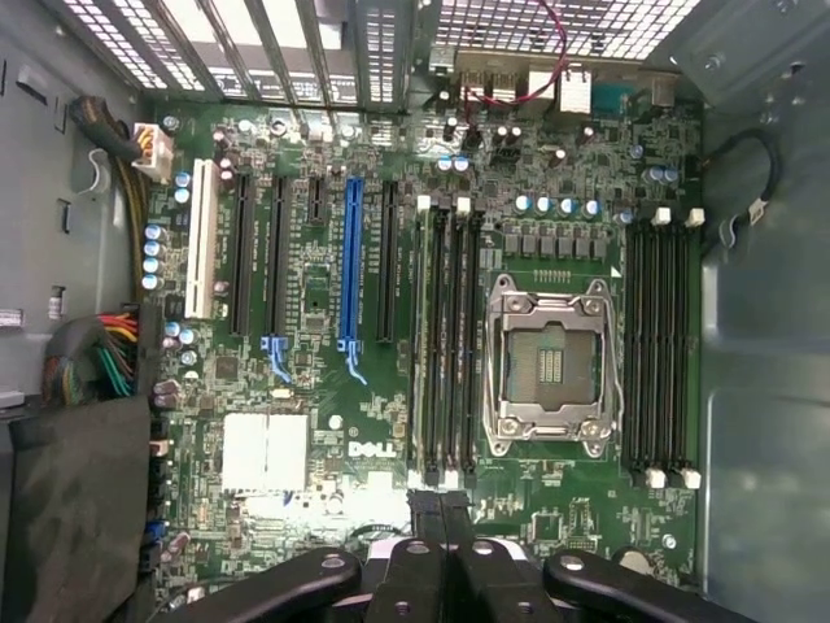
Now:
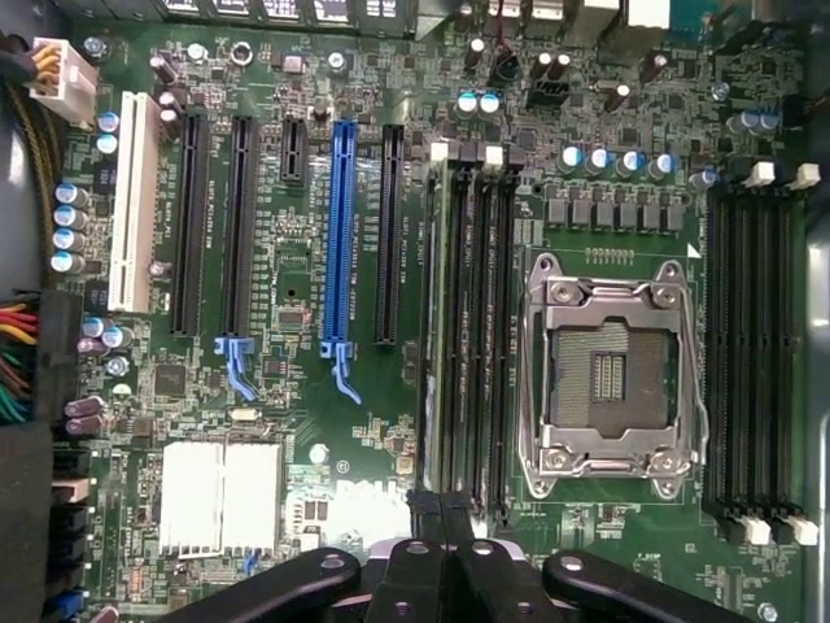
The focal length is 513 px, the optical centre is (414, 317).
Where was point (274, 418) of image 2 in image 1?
[302, 396]
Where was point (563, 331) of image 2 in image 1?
[516, 332]
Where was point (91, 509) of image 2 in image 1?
[169, 462]
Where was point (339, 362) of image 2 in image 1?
[351, 355]
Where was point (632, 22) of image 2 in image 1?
[563, 109]
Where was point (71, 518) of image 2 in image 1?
[158, 467]
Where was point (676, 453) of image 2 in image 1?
[600, 422]
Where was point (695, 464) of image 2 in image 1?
[615, 430]
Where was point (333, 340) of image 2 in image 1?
[347, 339]
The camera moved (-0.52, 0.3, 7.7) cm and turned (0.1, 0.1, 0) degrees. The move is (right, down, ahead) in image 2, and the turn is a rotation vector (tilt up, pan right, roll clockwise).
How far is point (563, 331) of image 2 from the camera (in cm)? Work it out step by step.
Same point in image 1: (516, 332)
Lens distortion: small
With the camera's turn undone = (516, 332) rotated by (-0.1, -0.1, 0) degrees = (515, 333)
Parallax in x = 515 - 563 = -48 px
Pixels from centre = 515 - 414 = 101 px
Depth = (focal length * move right - pixels from centre * move ahead) / parallax = (513 * (-0.52) - 101 * 7.7) / (-48) = (-266.76 - 777.7) / (-48) = -1044.46 / (-48) = 21.8 cm
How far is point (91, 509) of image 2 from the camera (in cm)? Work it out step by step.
Same point in image 1: (169, 462)
Lens distortion: small
With the camera's turn undone = (169, 462) rotated by (-0.1, -0.1, 0) degrees = (168, 463)
Parallax in x = 168 - 91 = 77 px
Pixels from centre = 168 - 414 = -246 px
Depth = (focal length * move right - pixels from centre * move ahead) / parallax = (513 * (-0.52) - (-246) * 7.7) / 77 = (-266.76 - (-1894.2)) / 77 = 1627.44 / 77 = 21.1 cm
